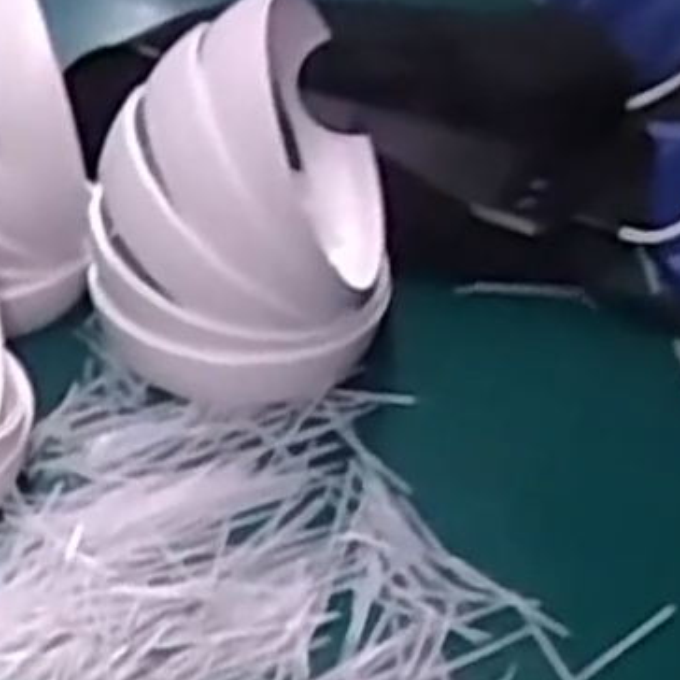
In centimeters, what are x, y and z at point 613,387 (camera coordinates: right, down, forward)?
(10.9, 1.9, 61.1)

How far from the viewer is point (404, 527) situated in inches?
20.40

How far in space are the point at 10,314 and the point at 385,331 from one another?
5.85 inches

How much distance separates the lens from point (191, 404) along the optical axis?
560 mm

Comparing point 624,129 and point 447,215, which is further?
point 624,129

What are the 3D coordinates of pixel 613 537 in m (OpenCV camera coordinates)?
(0.104, 0.076, 0.580)

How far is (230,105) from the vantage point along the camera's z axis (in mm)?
514

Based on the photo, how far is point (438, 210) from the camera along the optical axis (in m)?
0.640

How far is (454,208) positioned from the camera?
0.639 meters

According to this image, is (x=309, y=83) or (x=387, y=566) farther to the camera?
(x=309, y=83)

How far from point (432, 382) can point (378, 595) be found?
11.8 cm

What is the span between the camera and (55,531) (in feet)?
1.623

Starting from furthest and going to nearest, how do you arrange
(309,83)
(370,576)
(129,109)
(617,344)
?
1. (309,83)
2. (617,344)
3. (129,109)
4. (370,576)

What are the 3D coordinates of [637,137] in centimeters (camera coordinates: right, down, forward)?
(14.3, -9.8, 74.2)

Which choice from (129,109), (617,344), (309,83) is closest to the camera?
(129,109)

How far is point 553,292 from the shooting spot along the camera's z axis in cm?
64.6

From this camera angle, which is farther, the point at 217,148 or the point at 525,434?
the point at 525,434

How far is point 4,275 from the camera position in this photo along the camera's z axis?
1.826 feet

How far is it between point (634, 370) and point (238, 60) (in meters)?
0.214

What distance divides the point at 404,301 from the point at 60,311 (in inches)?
5.50

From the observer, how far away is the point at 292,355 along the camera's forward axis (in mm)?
548

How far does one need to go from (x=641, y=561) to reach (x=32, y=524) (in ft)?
0.774

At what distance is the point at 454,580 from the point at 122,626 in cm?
11.2
